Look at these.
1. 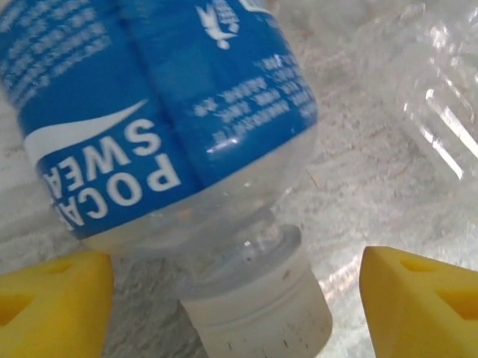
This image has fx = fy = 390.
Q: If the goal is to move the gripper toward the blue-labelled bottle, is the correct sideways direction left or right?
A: Left
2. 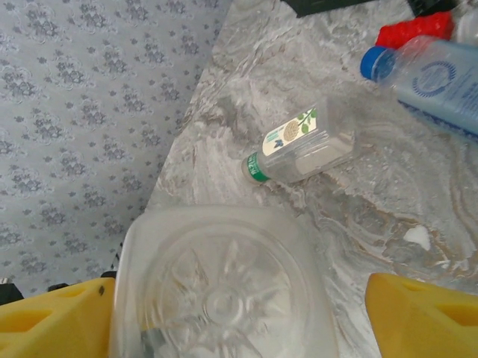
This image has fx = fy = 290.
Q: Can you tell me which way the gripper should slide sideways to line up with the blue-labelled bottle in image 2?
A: Right
